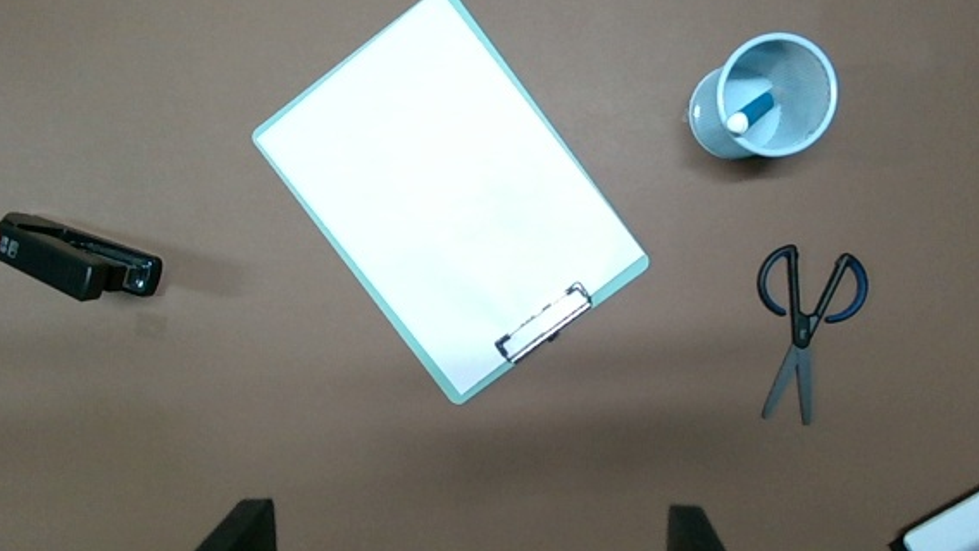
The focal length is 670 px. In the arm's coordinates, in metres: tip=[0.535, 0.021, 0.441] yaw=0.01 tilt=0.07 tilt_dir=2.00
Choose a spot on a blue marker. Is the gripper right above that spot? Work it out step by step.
Blue marker: at (736, 124)
Where the gripper would land: (519, 319)
Error right in the picture ~ 0.161 m
Error up in the picture ~ 0.151 m
Picture right, in the arm's axes = (cos(yaw), sin(yaw)) = (cos(0.01), sin(0.01)) = (1.000, 0.010)
Picture up, in the arm's axes = (-sin(yaw), cos(yaw)) = (-0.010, 1.000)
Move = error right * picture right + error up * picture up = 0.161 * (1.000, 0.010) + 0.151 * (-0.010, 1.000) = (0.159, 0.153) m
Target = tip + move = (0.535, 0.021) + (0.159, 0.153) = (0.694, 0.174) m
Length of the move = sqrt(0.159**2 + 0.153**2) = 0.221 m
Lined up (within 0.02 m)? 0.221 >= 0.02, so no
